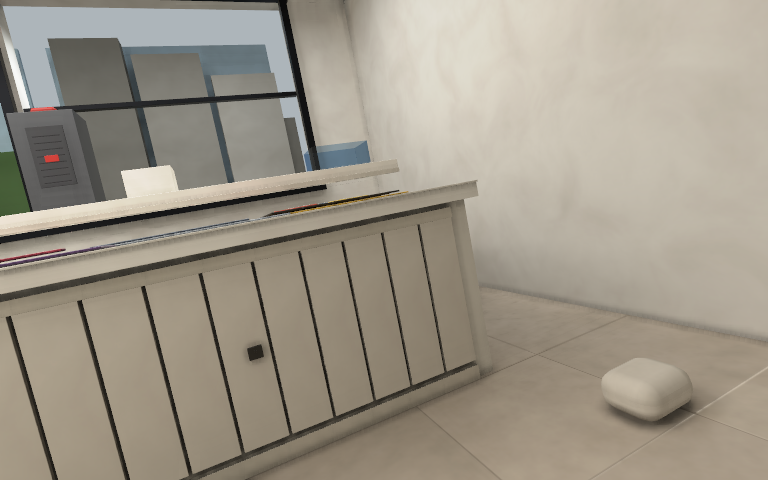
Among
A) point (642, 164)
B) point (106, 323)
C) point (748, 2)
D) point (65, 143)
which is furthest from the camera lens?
point (65, 143)

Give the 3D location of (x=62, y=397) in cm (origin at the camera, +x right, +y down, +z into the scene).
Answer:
(-85.2, 41.7, 102.5)

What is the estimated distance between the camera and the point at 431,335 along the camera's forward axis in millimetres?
1463

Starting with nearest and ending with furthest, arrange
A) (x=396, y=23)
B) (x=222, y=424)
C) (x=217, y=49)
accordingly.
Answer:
(x=222, y=424), (x=396, y=23), (x=217, y=49)

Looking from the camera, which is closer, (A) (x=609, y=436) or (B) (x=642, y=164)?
(A) (x=609, y=436)

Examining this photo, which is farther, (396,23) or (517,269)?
(396,23)

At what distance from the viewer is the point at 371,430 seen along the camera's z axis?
1339 millimetres

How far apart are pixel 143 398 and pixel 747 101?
214.9 cm

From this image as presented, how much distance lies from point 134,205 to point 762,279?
281.5 cm

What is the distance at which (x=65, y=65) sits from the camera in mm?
3640

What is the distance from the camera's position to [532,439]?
113.5 cm

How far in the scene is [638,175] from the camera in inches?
67.33

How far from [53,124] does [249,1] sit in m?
2.430

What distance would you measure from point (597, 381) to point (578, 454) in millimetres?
411

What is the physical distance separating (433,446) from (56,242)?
356.6 centimetres

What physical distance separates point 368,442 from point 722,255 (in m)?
1.497

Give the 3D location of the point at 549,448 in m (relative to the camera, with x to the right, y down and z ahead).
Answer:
(0.464, 0.585, 1.085)

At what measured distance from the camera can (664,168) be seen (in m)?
1.608

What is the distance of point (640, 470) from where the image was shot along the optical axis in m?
0.949

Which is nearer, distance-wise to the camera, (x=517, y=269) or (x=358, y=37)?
(x=517, y=269)

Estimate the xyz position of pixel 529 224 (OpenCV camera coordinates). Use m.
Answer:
(0.891, -0.095, 2.369)

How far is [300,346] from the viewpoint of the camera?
49.99 inches

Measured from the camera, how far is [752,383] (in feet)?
3.925
